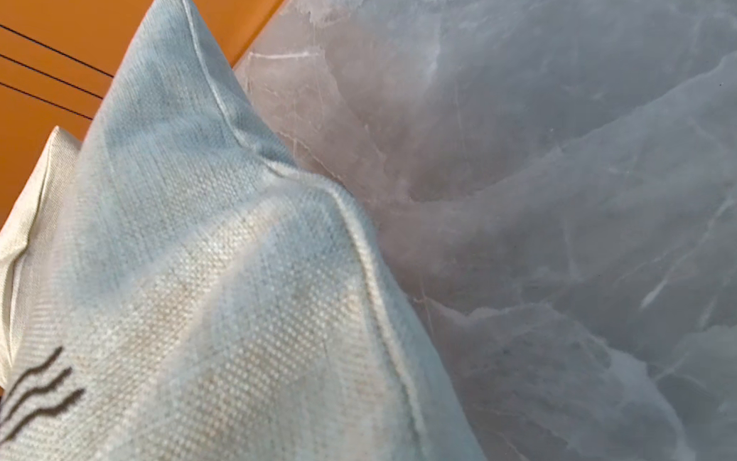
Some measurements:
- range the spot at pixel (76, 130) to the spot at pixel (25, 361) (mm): 543
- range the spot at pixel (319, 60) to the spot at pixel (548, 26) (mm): 175
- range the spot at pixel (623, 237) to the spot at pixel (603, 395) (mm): 53
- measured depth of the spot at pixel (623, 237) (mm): 185
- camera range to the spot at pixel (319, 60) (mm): 357
